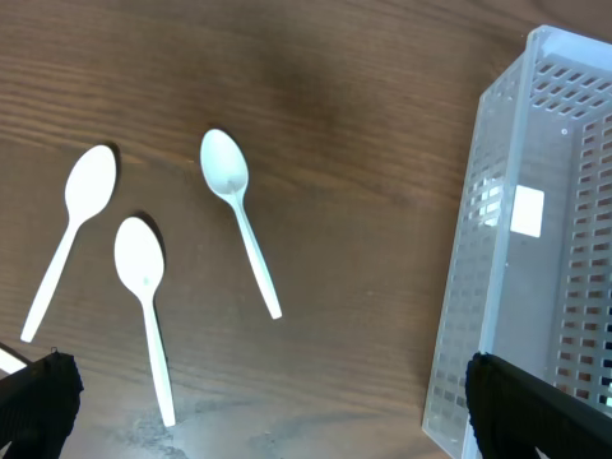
Pushing the white plastic spoon at (91,182) rightward: does that bring it nearer the image centre?
A: yes B: no
Answer:
A
If the white perforated container at (559,297) gets towed away from the middle of the image, which side goes first, right or left?
A: right B: left
Answer:
A
Which border of the frame, right or left, lies nearest the white plastic spoon at (91,182)?
A: left B: right
Answer:
A
